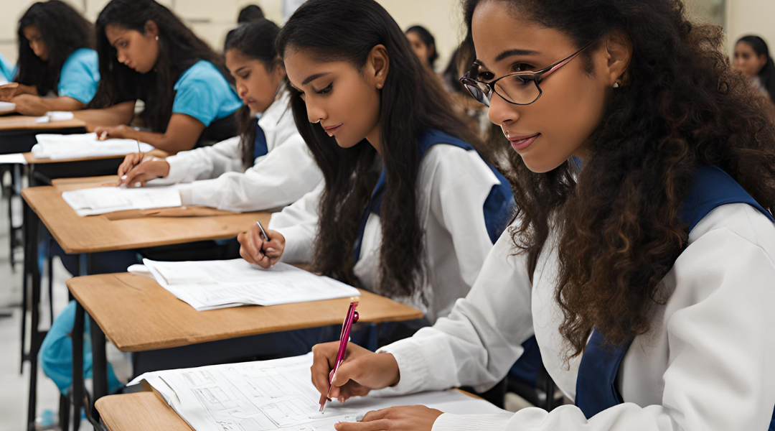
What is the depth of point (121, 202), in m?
2.54
